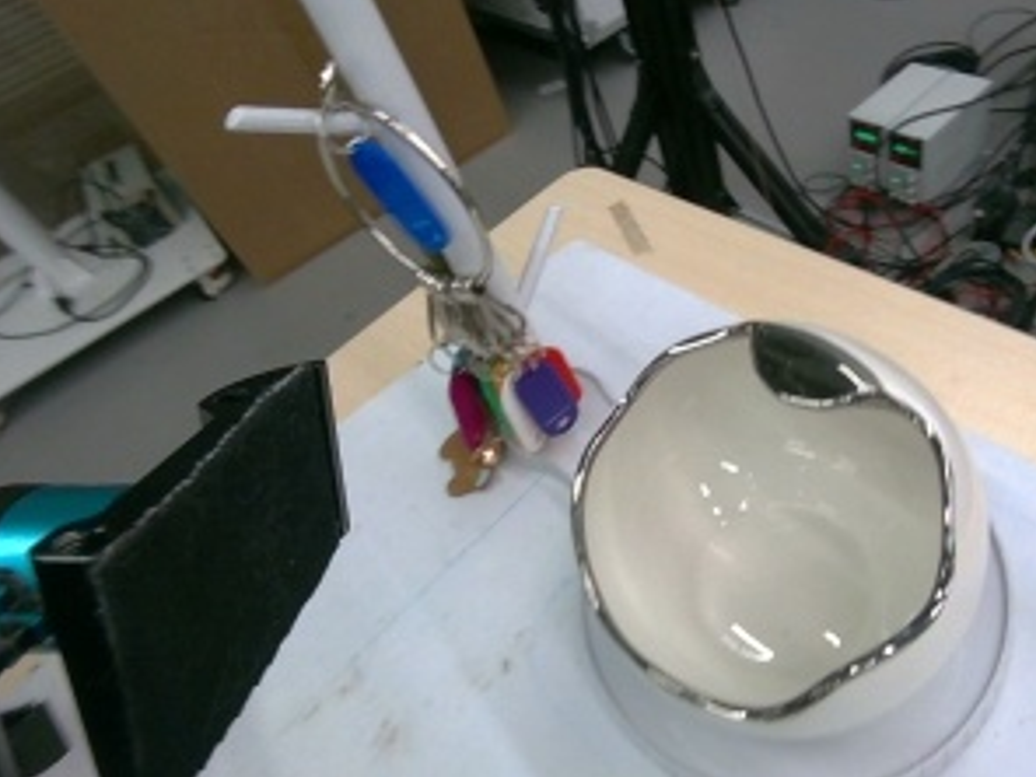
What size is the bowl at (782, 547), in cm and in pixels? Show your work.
Physical size ≈ 12.9 cm
Opposite edges: (575, 530), (985, 530)
Apparent size = 985 - 575 = 410 px
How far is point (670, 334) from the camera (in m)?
0.429
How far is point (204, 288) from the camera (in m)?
1.728
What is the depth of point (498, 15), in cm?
216.5
